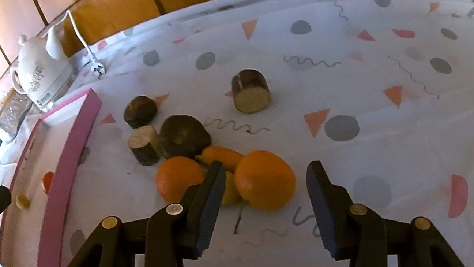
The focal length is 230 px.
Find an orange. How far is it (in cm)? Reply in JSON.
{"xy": [263, 178], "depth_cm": 13.0}
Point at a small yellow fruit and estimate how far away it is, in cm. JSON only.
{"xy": [234, 198], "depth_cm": 14.7}
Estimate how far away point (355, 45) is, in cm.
26.0
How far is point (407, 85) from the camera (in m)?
0.198
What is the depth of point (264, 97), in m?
0.206
